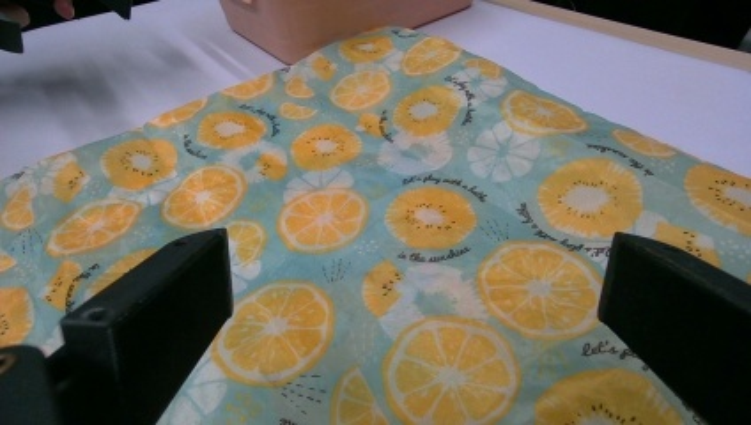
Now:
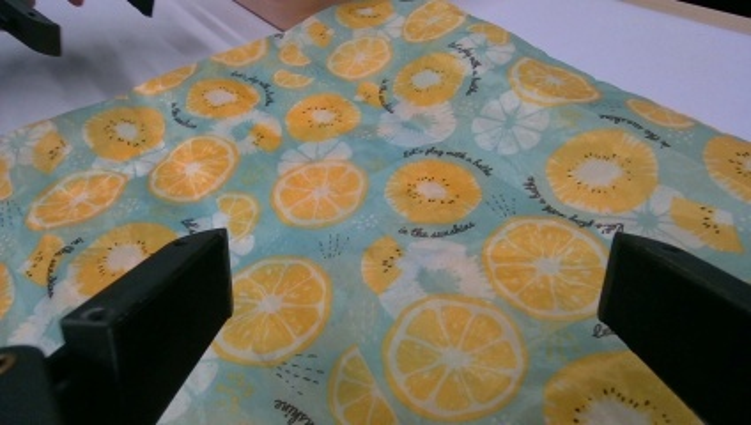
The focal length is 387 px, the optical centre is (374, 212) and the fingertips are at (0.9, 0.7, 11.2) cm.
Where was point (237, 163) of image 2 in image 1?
[245, 191]
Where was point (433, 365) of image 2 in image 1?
[430, 384]
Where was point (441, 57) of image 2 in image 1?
[438, 90]
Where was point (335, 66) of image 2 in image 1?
[338, 98]
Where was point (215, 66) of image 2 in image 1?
[224, 99]
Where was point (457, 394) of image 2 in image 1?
[453, 411]
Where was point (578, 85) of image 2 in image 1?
[567, 117]
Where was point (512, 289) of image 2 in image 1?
[506, 310]
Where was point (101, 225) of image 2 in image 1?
[117, 252]
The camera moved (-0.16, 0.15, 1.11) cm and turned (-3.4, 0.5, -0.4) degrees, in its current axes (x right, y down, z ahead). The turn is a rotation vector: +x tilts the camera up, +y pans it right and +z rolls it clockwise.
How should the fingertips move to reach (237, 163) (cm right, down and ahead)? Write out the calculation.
Same point in image 1: (245, 191)
Lens distortion: small
With the camera's turn undone = (245, 191) rotated by (3.4, -0.5, 0.4) degrees = (241, 167)
Shift in x = 241 - 237 = 4 px, too small to triangulate
Depth ~ 22.4 cm
Right of the camera = (x - centre x) * depth / focal length = (237 - 374) * 22.4 / 387 = -7.9 cm
Down from the camera = (y - centre y) * depth / focal length = (163 - 212) * 22.4 / 387 = -2.8 cm
From the fingertips = (right, down, depth) - fingertips = (-7.9, -2.8, 22.4) - (0.9, 0.7, 11.2) = (-8.8, -3.5, 11.2) cm
Between the fingers? no
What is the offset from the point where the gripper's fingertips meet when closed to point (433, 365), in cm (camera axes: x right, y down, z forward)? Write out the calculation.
Same point in image 1: (430, 384)
Lens distortion: small
With the camera's turn undone = (430, 384) rotated by (3.4, -0.5, 0.4) degrees = (424, 357)
Shift in x = 424 - 433 = -9 px, too small to triangulate
Depth ~ 14.0 cm
Right of the camera = (x - centre x) * depth / focal length = (433 - 374) * 14.0 / 387 = 2.1 cm
Down from the camera = (y - centre y) * depth / focal length = (365 - 212) * 14.0 / 387 = 5.5 cm
From the fingertips = (right, down, depth) - fingertips = (2.1, 5.5, 14.0) - (0.9, 0.7, 11.2) = (1.2, 4.8, 2.8) cm
Between the fingers? no
